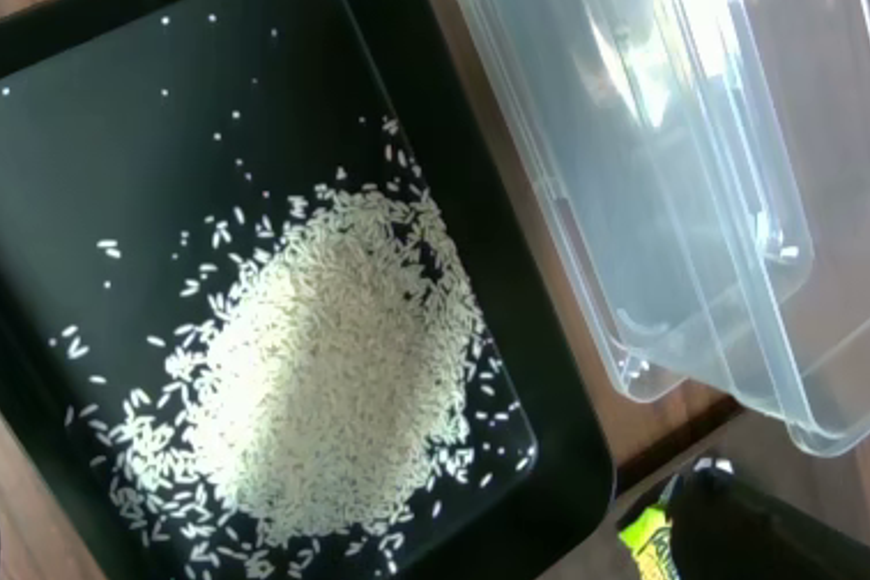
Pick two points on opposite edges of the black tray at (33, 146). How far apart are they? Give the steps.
Real size ≈ 20.7 cm
Edge pixels: (11, 421), (509, 217)
Size in pixels = sqrt((509 - 11)^2 + (421 - 217)^2) = 538 px
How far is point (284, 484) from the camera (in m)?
0.297
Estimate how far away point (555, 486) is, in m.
0.339
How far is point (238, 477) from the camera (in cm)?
29.0
